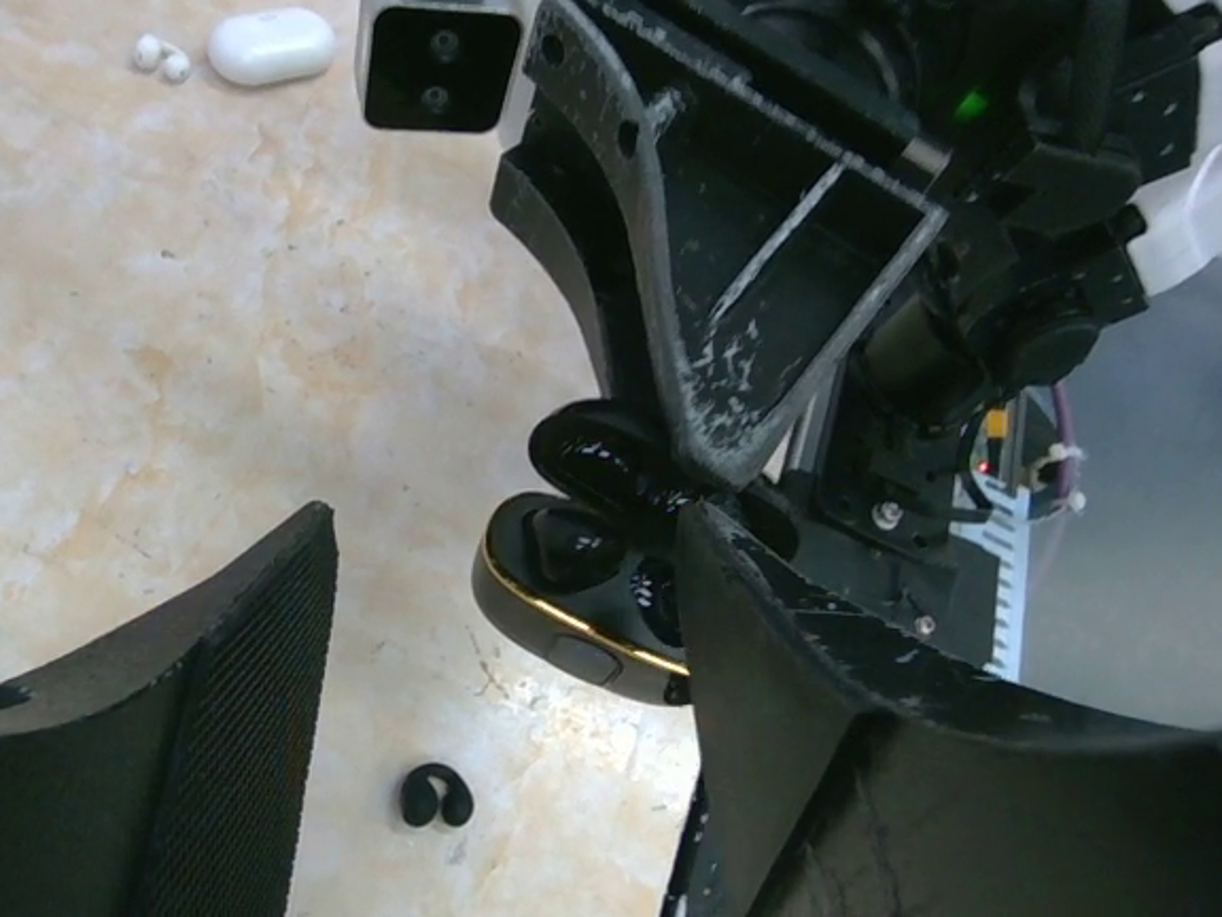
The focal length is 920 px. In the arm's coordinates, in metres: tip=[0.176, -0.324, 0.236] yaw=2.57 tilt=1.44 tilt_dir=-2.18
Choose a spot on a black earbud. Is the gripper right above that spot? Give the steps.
Black earbud: pixel (433, 773)
Going straight down, the gripper lands at: (482, 571)
Error right in the picture ~ 0.024 m (measured in the arm's xy plane; from this camera angle, the point appears left of the landing spot)
Error up in the picture ~ 0.003 m
Picture right, in the arm's axes = (cos(yaw), sin(yaw)) = (cos(2.57), sin(2.57)) = (-0.841, 0.541)
Picture up, in the arm's axes = (-sin(yaw), cos(yaw)) = (-0.541, -0.841)
Move = error right * picture right + error up * picture up = 0.024 * (-0.841, 0.541) + 0.003 * (-0.541, -0.841) = (-0.022, 0.010) m
New position = tip + move = (0.176, -0.324) + (-0.022, 0.010) = (0.154, -0.314) m
Length of the move = sqrt((-0.022)**2 + 0.010**2) = 0.024 m
Lined up (within 0.02 m)? 0.024 >= 0.02, so no
